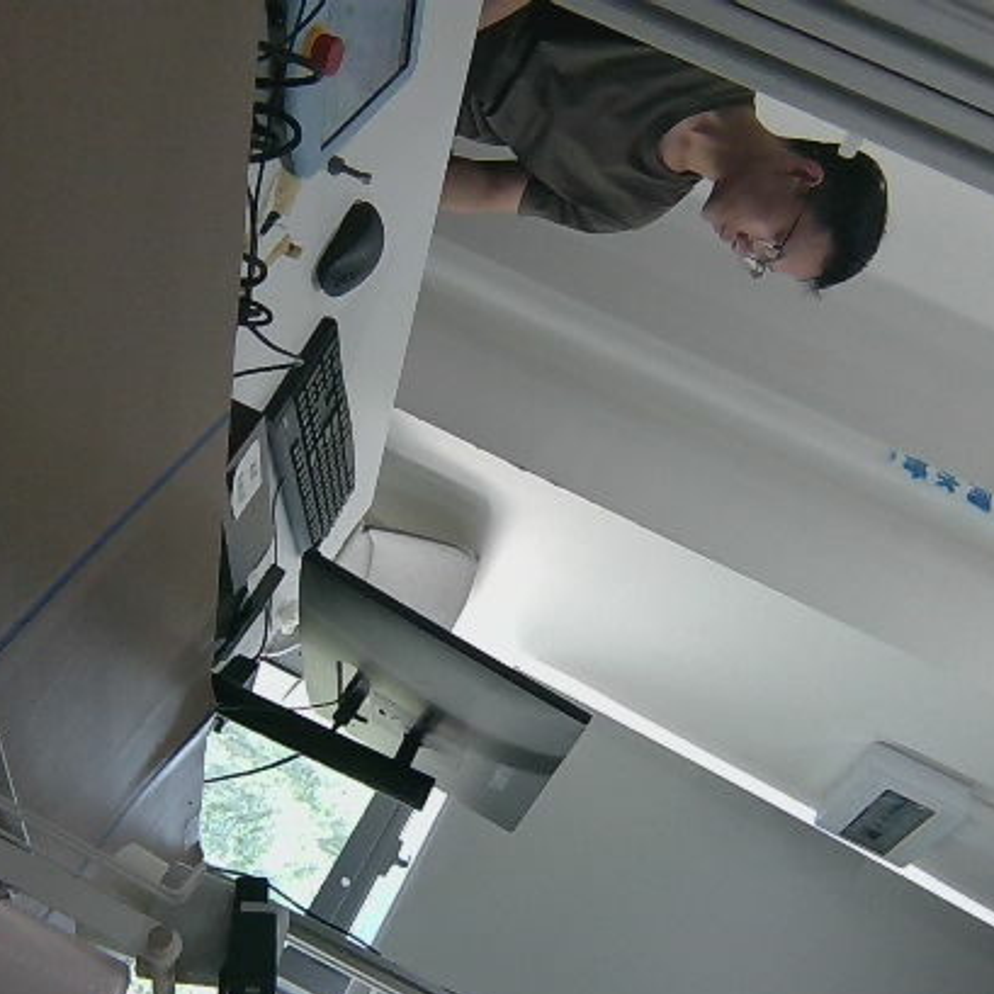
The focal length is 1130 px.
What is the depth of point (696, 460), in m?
2.52
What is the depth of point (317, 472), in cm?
142.5
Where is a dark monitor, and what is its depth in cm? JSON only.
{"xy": [441, 706], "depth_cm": 118.2}
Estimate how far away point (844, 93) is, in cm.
49.3
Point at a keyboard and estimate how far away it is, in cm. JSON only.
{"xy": [307, 414], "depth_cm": 128.3}
